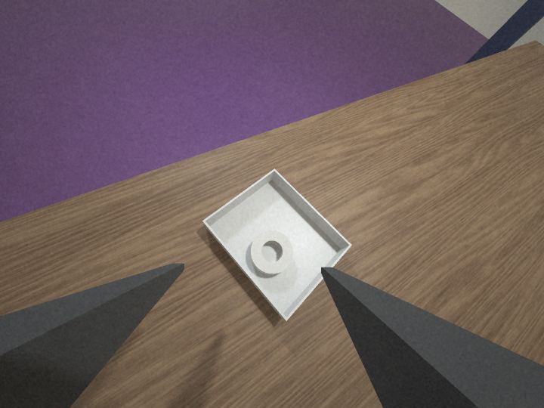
What's the range from the camera to the tray at pixel <287, 218>? A rough figure will do.
34 centimeters

What's the range from the camera to the surface at <45, 284>? A rough figure will do.
26 centimeters

What's the range from the camera to the surface at <372, 60>? A rough figure will do.
221 centimeters

What's the range from the camera to the surface at <81, 103>? A rough figure will do.
142 centimeters

What's the range from the camera to the surface at <491, 305>? A rough figure will do.
33 centimeters

What's the range from the camera to the surface at <432, 87>? A rough figure will do.
57 centimeters

How much distance separates the camera from the surface at <38, 127>? A rough figure will do.
130 centimeters

